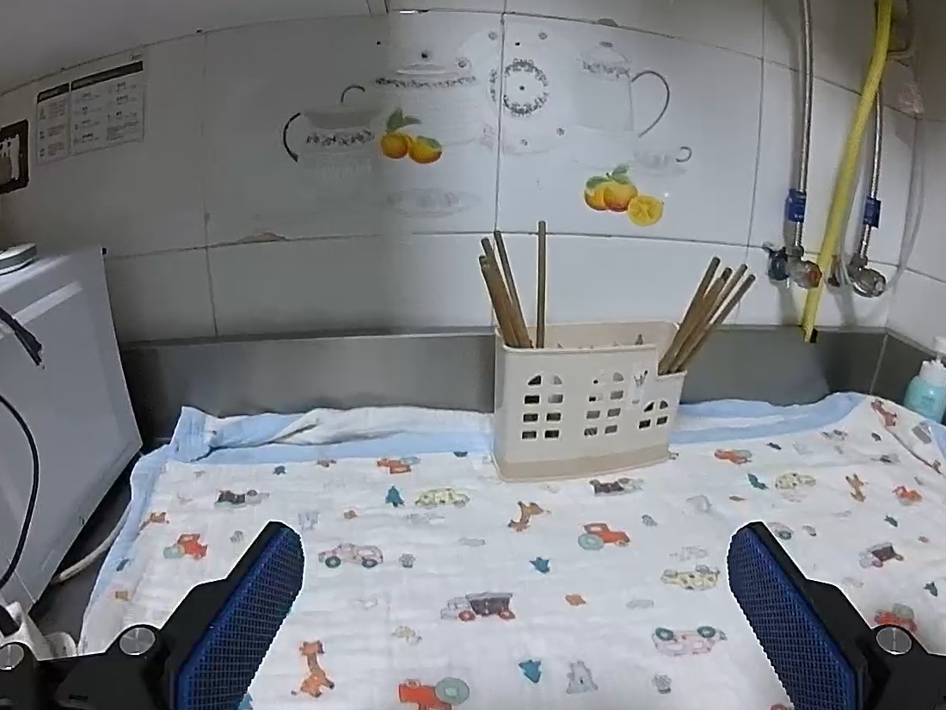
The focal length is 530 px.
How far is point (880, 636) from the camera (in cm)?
6.4
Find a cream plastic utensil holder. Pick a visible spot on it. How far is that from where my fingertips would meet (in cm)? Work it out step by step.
Where the fingertips would meet: at (513, 515), depth ~ 13.1 cm
Cream plastic utensil holder: at (587, 404), depth ~ 50.2 cm
Ahead = object depth - fingertip depth = 50.2 - 13.1 = 37.1 cm
Right of the fingertips ~ 7.0 cm
Down from the fingertips ~ -0.9 cm
Straight-line distance = sqrt(ahead**2 + right**2 + down**2) = sqrt(37.1**2 + 7.0**2 + (-0.9)**2) = 37.8 cm
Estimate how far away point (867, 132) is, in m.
0.566
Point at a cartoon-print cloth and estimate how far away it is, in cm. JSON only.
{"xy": [501, 684], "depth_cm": 30.5}
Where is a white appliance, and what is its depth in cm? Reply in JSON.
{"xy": [67, 431], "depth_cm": 35.5}
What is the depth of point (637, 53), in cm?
50.9
